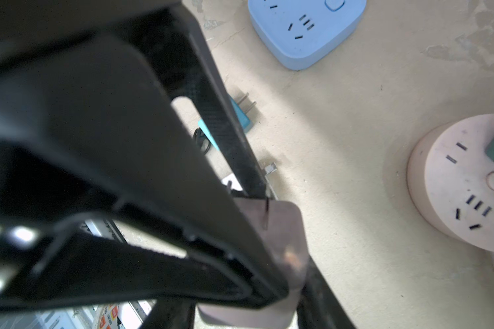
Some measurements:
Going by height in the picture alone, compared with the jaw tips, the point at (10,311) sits lower.
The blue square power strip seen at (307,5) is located 0.227 m from the end effector's fingertips.
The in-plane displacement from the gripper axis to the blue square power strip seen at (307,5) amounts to 0.060 m to the right and 0.104 m up.
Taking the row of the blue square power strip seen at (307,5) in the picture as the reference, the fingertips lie below it.
